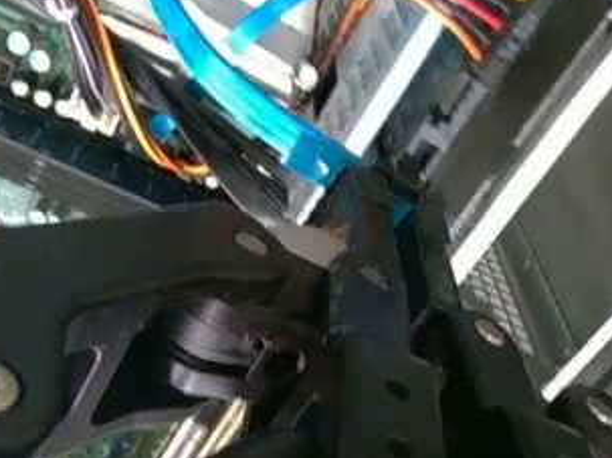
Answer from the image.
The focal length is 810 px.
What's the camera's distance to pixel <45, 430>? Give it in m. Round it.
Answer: around 0.07m
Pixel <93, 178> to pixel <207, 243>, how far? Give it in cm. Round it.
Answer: around 22cm
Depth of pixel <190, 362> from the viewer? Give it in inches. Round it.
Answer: around 4in
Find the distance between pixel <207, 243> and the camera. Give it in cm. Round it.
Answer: around 11cm
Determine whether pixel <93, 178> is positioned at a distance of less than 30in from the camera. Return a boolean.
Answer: true
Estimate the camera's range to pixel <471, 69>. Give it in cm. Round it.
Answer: around 18cm
